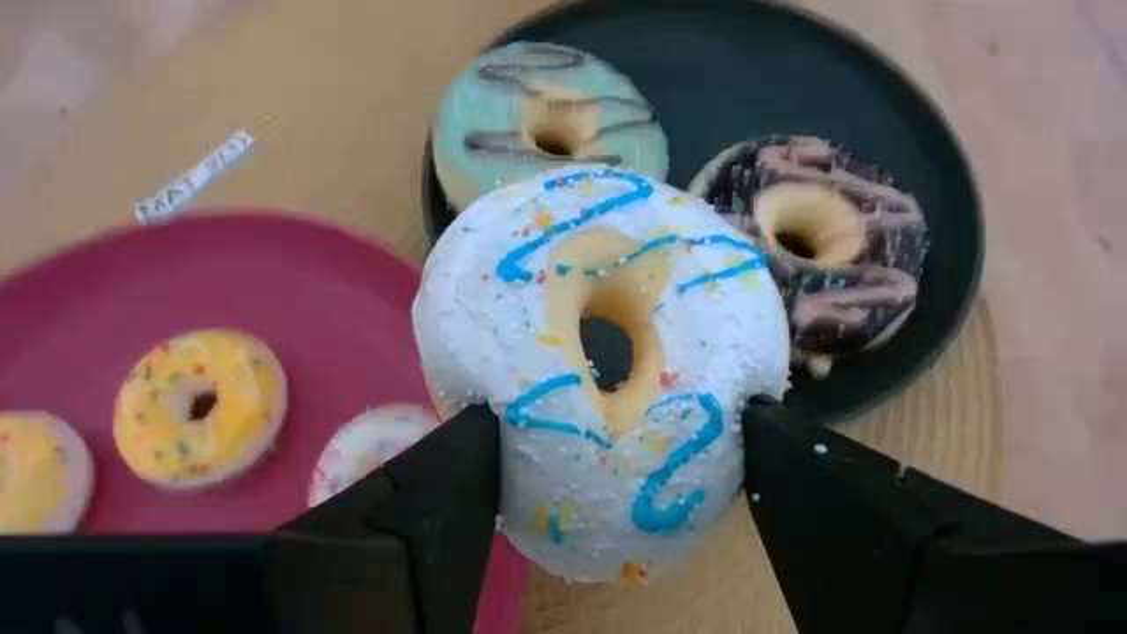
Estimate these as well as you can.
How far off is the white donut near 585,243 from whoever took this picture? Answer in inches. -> I'd say 4.2 inches.
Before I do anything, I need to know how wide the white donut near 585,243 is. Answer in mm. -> About 56 millimeters, judging by the image.
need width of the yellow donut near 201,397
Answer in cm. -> The yellow donut near 201,397: about 5.4 centimeters.
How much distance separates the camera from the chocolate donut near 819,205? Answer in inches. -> Its depth is about 7.4 inches.
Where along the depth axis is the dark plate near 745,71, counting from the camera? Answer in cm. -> Somewhere near 25.9 centimeters.
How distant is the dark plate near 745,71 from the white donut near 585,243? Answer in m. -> 0.198 meters or so.
